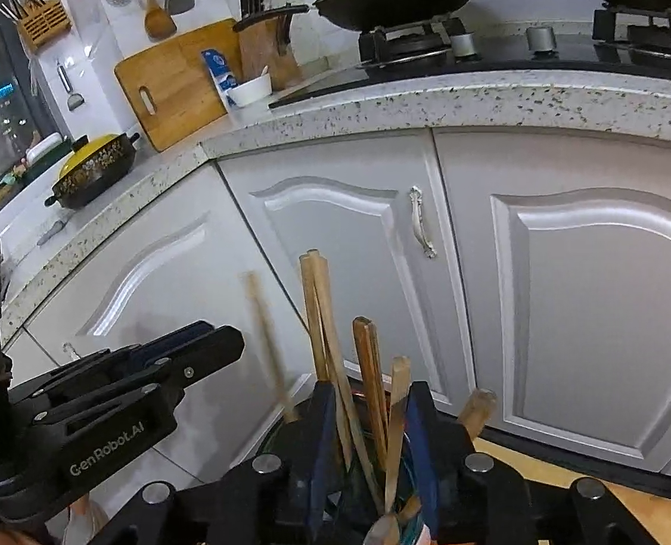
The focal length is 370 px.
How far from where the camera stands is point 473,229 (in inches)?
16.76

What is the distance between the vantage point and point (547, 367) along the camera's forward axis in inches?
19.24

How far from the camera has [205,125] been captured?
0.883 m

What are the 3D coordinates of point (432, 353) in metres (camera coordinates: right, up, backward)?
(0.182, -0.152, -0.664)

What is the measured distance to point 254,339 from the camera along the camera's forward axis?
2.668 ft

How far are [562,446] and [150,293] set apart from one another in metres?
0.866

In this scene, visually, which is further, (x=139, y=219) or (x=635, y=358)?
(x=139, y=219)

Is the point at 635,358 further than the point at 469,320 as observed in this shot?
No

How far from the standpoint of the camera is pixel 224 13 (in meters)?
0.872

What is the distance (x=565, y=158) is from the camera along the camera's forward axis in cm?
29.2

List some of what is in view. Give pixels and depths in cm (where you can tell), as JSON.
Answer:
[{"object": "darker wooden handle", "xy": [368, 366], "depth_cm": 17.6}, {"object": "metal spoon", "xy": [382, 544], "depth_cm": 13.6}, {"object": "short wooden stub", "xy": [477, 407]}]

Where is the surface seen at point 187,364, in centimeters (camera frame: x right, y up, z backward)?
(-6.6, -3.9, -14.8)

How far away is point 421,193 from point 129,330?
53.8 centimetres

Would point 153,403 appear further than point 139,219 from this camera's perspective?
No

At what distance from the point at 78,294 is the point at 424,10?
2.413ft

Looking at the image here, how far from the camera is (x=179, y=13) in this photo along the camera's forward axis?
773 millimetres

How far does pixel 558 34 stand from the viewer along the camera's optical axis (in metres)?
0.564

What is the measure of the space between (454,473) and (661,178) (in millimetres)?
340
